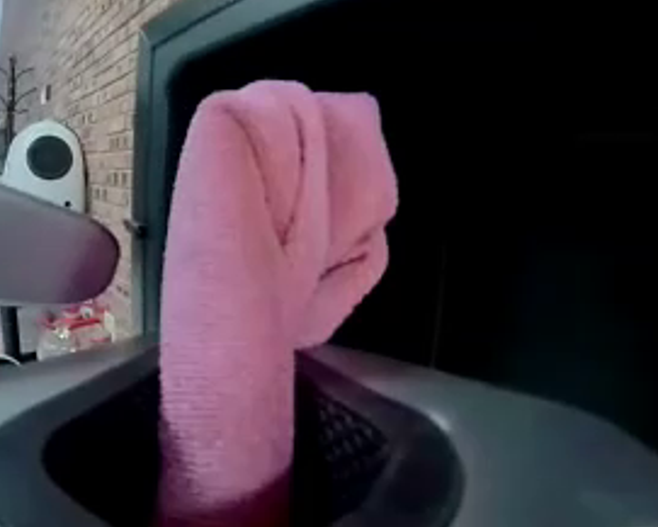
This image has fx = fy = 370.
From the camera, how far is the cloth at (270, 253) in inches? 3.3
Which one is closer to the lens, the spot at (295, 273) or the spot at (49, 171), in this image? spot at (295, 273)
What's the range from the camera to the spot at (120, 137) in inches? 36.7
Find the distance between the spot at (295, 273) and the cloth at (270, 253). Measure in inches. 0.5
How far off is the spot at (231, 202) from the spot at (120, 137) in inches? 43.3
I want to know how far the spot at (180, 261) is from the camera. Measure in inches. 3.0
